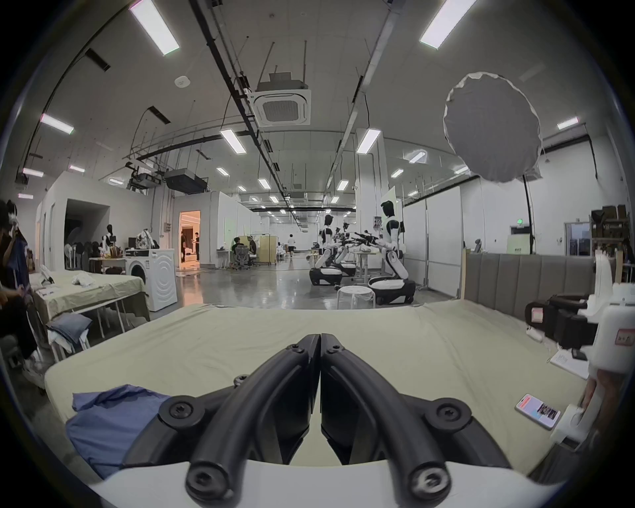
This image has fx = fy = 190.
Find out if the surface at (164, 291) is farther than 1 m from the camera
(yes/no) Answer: yes
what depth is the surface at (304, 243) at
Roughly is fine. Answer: 8.4 m
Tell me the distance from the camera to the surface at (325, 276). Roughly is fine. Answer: 4.0 m
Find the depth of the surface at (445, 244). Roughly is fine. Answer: 2.7 m
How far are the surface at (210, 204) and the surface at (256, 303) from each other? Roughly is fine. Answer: 5.7 m
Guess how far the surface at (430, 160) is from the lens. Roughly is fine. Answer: 6.9 m
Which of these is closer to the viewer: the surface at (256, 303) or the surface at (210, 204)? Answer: the surface at (256, 303)
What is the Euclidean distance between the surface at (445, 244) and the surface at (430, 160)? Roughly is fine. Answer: 6.6 m
